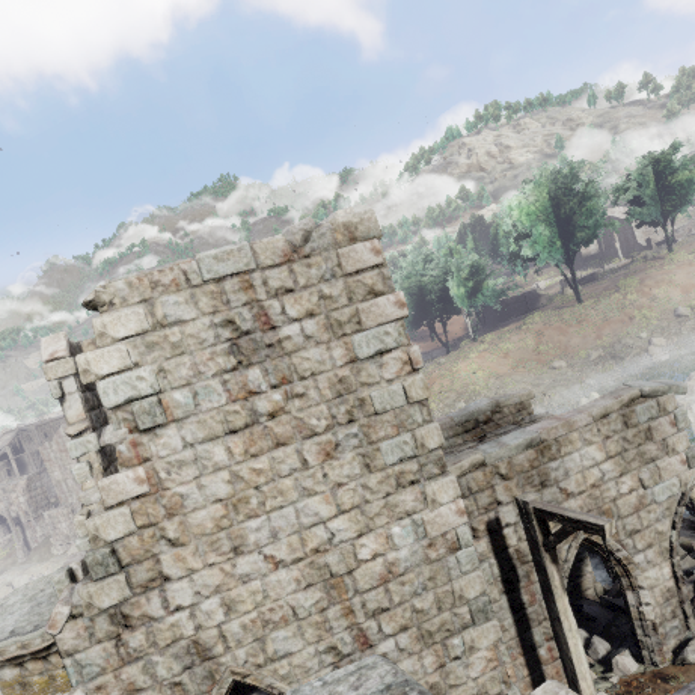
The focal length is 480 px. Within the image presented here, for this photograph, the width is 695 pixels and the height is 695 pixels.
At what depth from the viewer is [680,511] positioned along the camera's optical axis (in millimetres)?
10209

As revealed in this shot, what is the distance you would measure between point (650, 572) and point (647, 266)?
4394 centimetres

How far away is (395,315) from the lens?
289 inches

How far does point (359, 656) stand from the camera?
6.98m

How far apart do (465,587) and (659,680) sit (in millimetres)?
5461

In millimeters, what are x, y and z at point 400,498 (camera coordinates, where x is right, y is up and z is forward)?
(783, -2311, 7292)

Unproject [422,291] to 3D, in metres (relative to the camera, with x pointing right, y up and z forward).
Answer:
(7.63, 5.67, 51.24)

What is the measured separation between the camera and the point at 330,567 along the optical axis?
684cm

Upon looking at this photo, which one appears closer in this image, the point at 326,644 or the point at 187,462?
the point at 187,462

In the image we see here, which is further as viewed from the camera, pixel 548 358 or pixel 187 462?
pixel 548 358

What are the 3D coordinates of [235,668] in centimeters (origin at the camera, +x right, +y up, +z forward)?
(-157, -449, 638)

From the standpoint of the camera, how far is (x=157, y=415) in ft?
20.4

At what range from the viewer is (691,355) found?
34.8 meters

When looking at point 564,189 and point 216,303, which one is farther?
point 564,189

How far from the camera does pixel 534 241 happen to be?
4302cm

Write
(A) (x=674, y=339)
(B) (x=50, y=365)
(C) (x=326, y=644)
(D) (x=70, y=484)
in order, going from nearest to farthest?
(C) (x=326, y=644) → (B) (x=50, y=365) → (A) (x=674, y=339) → (D) (x=70, y=484)

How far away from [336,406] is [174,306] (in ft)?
8.81

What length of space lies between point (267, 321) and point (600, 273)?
55.2 metres

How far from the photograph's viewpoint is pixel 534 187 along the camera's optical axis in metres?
43.3

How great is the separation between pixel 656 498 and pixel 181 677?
31.2 ft

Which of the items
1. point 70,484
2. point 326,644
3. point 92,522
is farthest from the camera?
point 70,484

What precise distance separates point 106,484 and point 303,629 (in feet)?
11.5

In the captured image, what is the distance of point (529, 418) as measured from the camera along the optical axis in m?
12.7
